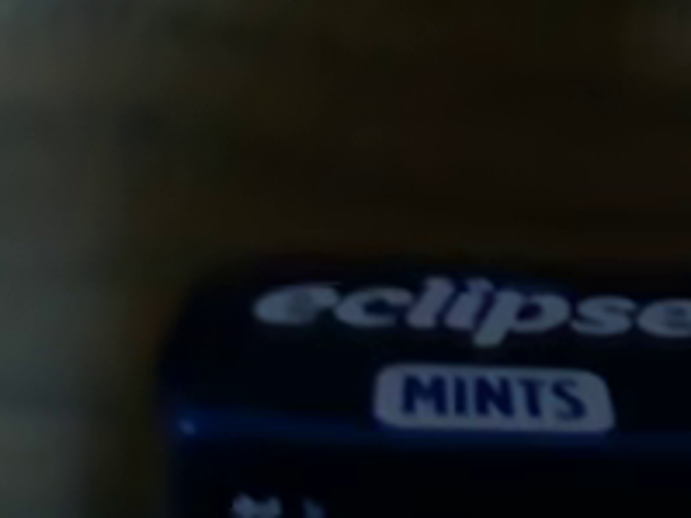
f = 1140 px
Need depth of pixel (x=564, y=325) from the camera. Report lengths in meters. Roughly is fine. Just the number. 0.07
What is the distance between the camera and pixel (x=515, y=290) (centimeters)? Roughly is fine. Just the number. 7
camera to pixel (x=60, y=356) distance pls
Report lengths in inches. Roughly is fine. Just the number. 3
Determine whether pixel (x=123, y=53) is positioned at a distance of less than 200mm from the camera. yep
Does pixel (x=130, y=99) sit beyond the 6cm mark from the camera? yep
